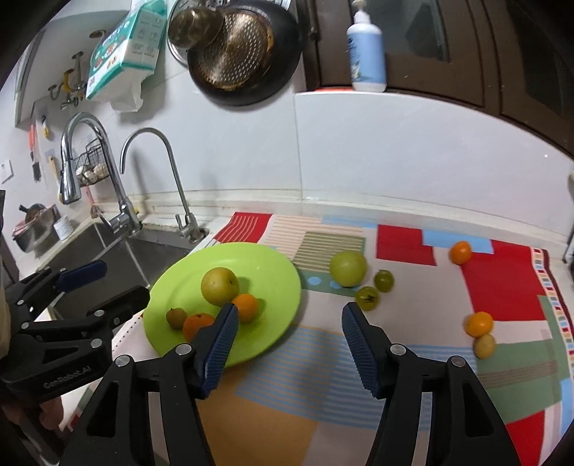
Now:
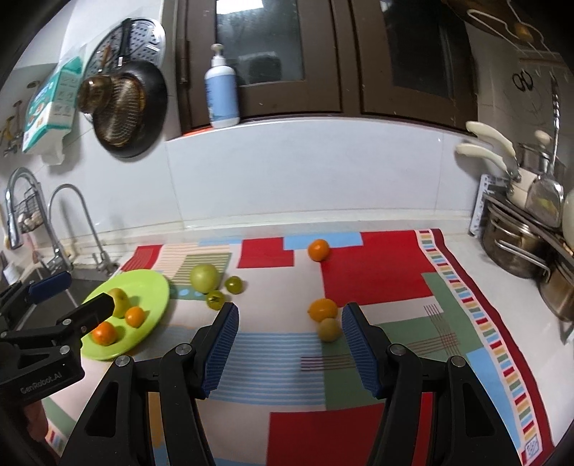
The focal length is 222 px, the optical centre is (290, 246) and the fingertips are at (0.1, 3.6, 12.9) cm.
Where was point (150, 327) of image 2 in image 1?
[281, 327]
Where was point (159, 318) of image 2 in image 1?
[293, 316]
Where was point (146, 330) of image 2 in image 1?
[273, 330]
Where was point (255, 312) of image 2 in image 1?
[410, 317]
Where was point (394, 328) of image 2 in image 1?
[523, 349]
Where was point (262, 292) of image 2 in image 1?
[410, 293]
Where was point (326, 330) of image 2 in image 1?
[487, 347]
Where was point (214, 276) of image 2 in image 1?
[363, 267]
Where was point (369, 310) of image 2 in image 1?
[505, 328]
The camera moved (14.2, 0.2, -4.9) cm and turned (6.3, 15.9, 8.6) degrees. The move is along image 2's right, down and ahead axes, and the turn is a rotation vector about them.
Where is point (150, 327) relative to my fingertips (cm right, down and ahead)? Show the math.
In image 1: (281, 327)
Lens distortion: too large to triangulate
Depth ≈ 25.3 cm
Right of the camera ≈ -19.7 cm
Down from the camera ≈ 11.4 cm
Offset = (right, down, depth) - fingertips = (-19.7, 11.4, 25.3) - (0.1, 3.6, 12.9) = (-19.8, 7.8, 12.4) cm
Between the fingers? no
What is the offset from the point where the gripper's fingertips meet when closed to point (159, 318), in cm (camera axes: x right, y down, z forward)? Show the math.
In image 1: (293, 316)
Lens distortion: too large to triangulate
Depth ≈ 26.9 cm
Right of the camera ≈ -18.9 cm
Down from the camera ≈ 10.5 cm
Offset = (right, down, depth) - fingertips = (-18.9, 10.5, 26.9) - (0.1, 3.6, 12.9) = (-19.0, 6.9, 14.0) cm
Between the fingers? no
